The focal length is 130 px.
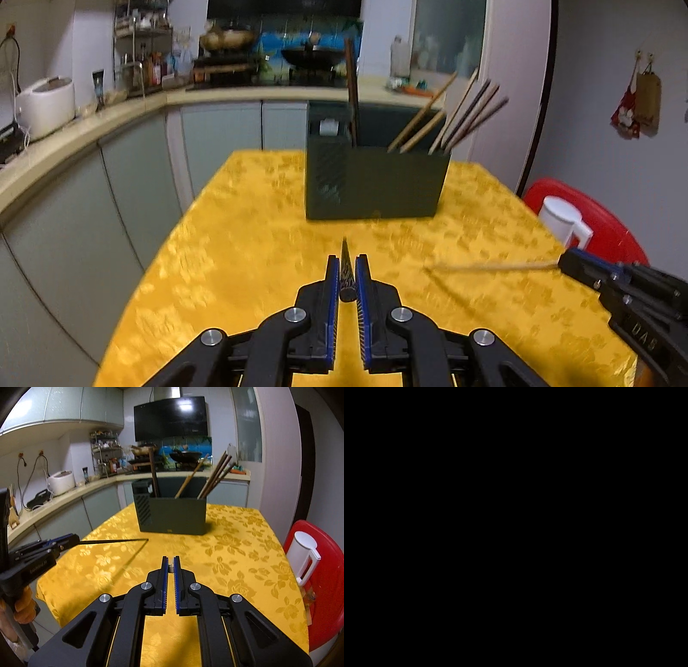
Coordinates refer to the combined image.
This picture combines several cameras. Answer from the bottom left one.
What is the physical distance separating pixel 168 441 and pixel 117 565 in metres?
1.54

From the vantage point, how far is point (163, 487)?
1.256 ft

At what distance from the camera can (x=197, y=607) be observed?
64mm

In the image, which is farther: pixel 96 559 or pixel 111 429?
pixel 111 429

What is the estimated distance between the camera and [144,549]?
0.35 meters

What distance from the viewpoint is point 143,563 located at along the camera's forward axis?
0.30 meters

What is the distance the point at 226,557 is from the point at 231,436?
4.913ft

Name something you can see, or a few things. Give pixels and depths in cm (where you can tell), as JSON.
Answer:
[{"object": "red stool", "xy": [322, 559]}, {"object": "pale wooden chopstick", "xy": [171, 567], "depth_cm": 11.6}, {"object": "white jug", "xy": [303, 553]}, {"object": "dark green utensil holder", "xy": [172, 516], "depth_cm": 37.8}]

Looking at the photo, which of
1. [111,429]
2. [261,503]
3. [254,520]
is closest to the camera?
[254,520]

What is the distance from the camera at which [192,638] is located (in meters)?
0.15

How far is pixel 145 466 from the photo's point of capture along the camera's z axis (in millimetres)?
1189

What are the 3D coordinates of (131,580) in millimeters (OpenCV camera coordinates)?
(-84, 111, 257)

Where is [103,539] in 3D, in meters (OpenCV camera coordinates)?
(-0.227, 0.037, 0.403)

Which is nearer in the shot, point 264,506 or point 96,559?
point 96,559

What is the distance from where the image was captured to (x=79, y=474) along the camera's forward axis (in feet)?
3.46

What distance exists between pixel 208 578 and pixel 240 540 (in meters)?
0.17

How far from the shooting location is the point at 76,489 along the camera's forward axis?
3.001 ft

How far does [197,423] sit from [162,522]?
4.325 feet
